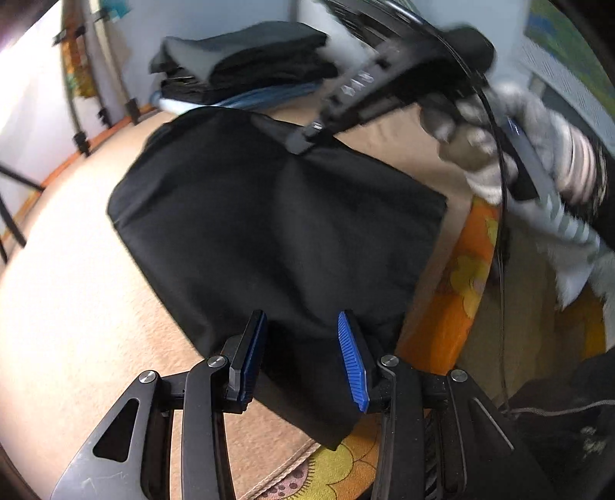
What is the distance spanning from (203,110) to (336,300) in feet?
0.73

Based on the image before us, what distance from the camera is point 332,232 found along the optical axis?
152mm

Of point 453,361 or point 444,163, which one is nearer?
point 453,361

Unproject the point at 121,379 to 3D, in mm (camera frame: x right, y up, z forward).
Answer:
(-126, -86, 110)

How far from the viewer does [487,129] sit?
102mm

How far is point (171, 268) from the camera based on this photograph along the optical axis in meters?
0.14

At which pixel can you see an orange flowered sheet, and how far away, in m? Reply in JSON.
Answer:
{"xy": [461, 277], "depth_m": 0.163}

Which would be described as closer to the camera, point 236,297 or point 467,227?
point 236,297

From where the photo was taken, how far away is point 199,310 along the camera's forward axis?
126 mm

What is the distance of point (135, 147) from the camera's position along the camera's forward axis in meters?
0.25

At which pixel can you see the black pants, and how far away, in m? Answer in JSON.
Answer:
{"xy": [269, 231], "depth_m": 0.153}

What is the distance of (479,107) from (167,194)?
0.23m

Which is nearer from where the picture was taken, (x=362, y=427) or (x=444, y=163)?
(x=362, y=427)

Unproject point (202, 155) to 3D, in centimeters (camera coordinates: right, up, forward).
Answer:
(-8.6, 8.6, 17.7)

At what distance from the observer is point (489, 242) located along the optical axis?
7.35 inches

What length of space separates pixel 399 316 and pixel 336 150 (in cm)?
13.5

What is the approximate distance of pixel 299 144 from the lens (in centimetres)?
18.2

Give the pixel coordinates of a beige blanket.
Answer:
(77, 308)

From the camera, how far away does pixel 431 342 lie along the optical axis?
0.447ft

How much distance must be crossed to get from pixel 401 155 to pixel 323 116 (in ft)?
0.48
